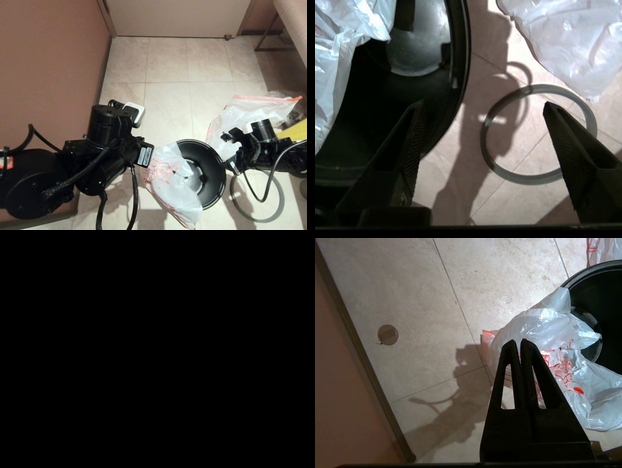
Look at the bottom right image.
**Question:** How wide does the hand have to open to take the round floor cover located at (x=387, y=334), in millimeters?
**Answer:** 60

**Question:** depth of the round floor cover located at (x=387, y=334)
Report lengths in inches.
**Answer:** 23.0

